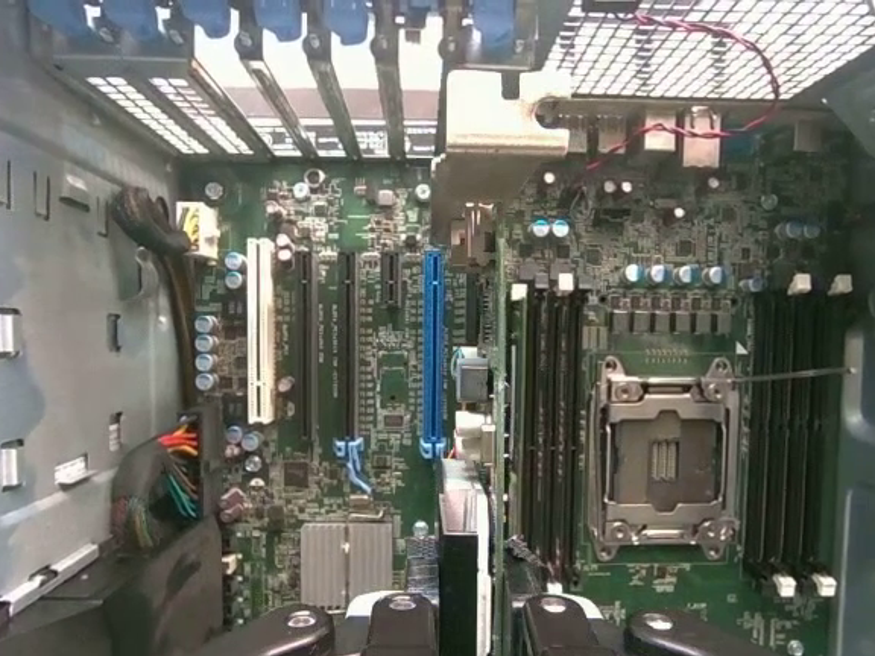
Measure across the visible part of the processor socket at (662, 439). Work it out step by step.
Real size ≈ 8.4 cm
Opposite edges: (661, 543), (663, 376)
Size in the image = √((663 - 661)² + (543 - 376)²) = 167 px
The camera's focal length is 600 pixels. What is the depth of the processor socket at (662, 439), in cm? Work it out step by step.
Distance = focal length × real size / size in the image = 600 × 8.4 / 167 = 30.2 cm
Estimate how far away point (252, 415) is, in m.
0.279
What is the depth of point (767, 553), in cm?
30.0
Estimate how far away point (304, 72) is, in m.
0.189
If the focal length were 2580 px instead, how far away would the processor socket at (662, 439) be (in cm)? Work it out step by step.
Distance = focal length × real size / size in the image = 2580 × 8.4 / 167 = 129.8 cm
